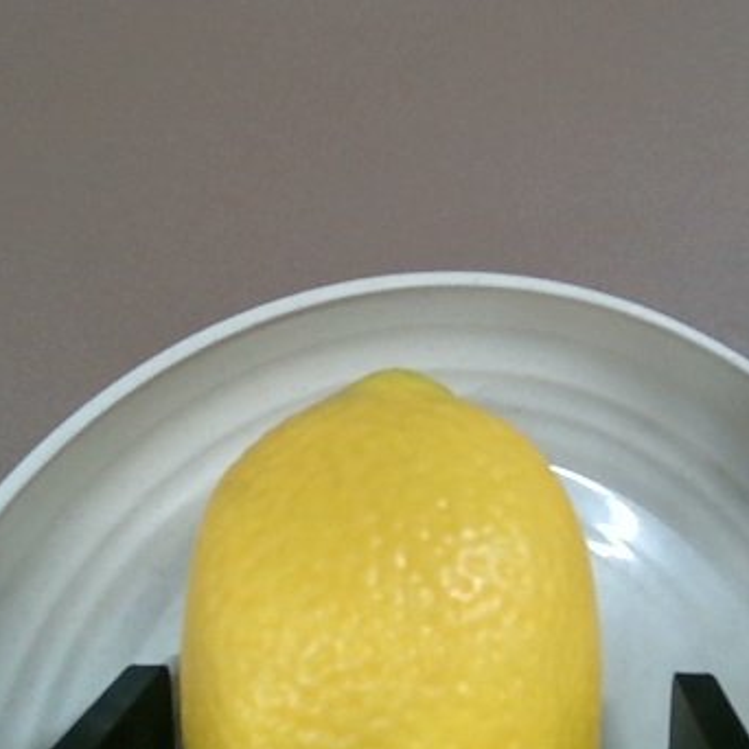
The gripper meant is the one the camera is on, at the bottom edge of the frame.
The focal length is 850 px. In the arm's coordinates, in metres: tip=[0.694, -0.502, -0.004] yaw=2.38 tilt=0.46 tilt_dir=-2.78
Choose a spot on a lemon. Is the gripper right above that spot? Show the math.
Lemon: pixel (393, 627)
Spot straight below the gripper: (422, 713)
Gap right in the image ≈ -0.013 m
Gap up in the image ≈ 0.012 m
Image right, in the arm's axes = (cos(yaw), sin(yaw)) = (cos(2.38), sin(2.38)) = (-0.724, 0.690)
Image up, in the arm's axes = (-sin(yaw), cos(yaw)) = (-0.690, -0.724)
Move = gap right × image right + gap up × image up = -0.013 × (-0.724, 0.690) + 0.012 × (-0.690, -0.724) = (0.001, -0.018) m
Goal = tip + move = (0.694, -0.502) + (0.001, -0.018) = (0.695, -0.520) m
Distance to move = √(0.001² + (-0.018)²) = 0.018 m
Lined up (within 0.02 m)? 0.018 < 0.02, so yes
